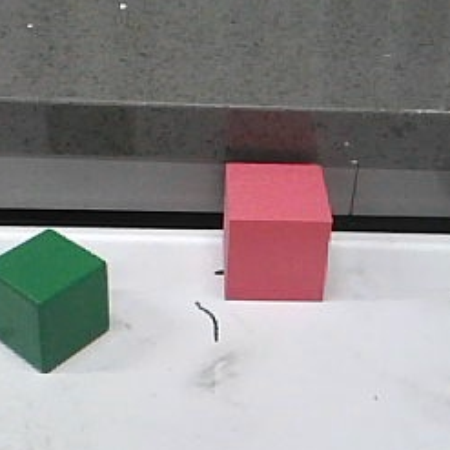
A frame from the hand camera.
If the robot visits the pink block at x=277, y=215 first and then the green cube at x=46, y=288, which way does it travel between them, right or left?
left
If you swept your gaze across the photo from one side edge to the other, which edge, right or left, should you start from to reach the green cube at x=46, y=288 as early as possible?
left
